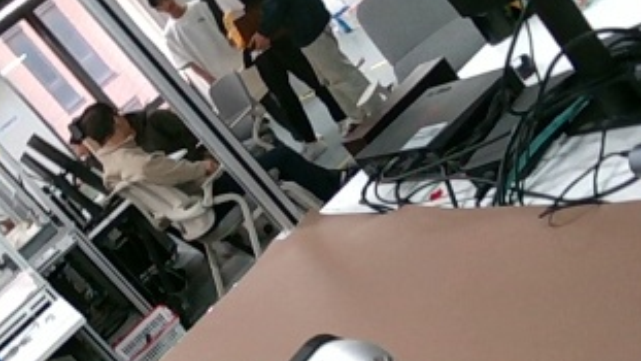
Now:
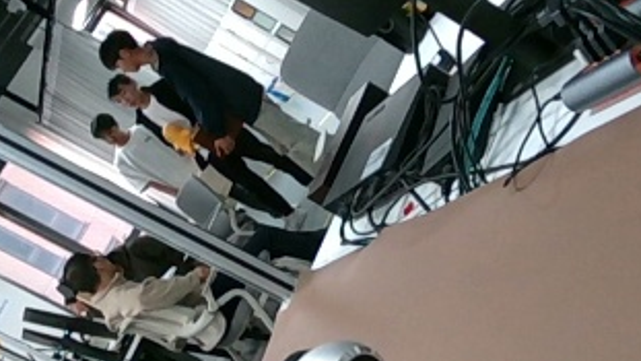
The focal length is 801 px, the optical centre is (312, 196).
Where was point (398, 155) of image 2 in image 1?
[447, 142]
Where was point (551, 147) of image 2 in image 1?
[599, 198]
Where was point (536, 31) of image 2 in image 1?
[629, 81]
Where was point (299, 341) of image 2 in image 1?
[286, 276]
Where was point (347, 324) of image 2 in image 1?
[338, 280]
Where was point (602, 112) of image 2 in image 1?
out of view
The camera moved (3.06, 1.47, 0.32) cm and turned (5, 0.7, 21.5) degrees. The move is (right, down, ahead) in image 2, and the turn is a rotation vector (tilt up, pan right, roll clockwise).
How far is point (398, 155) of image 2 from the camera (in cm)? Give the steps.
In image 1: (447, 142)
Lens distortion: small
Corrected for the turn = (447, 142) rotated by (-5, -0.7, -21.5) degrees = (421, 167)
Shift in x = 421 - 398 = 23 px
Pixels from centre = 421 - 312 = 109 px
Depth = (focal length * move right - pixels from centre * move ahead) / shift = (801 * 3.06 - 109 * 0.32) / 23 = (2451.06 - 34.88) / 23 = 2416.18 / 23 = 105.1 cm
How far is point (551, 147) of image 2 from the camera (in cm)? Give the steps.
In image 1: (599, 198)
Lens distortion: small
Corrected for the turn = (599, 198) rotated by (-5, -0.7, -21.5) degrees = (582, 163)
Shift in x = 582 - 551 = 31 px
Pixels from centre = 582 - 312 = 270 px
Depth = (focal length * move right - pixels from centre * move ahead) / shift = (801 * 3.06 - 270 * 0.32) / 31 = (2451.06 - 86.4) / 31 = 2364.66 / 31 = 76.3 cm
